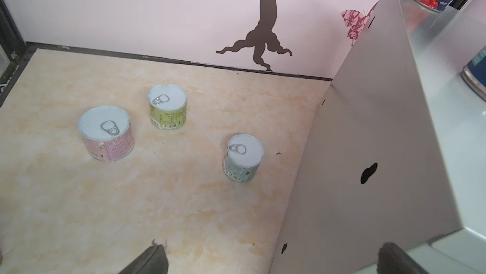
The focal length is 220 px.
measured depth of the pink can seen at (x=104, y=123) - 390 mm.
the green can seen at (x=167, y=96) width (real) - 68 mm.
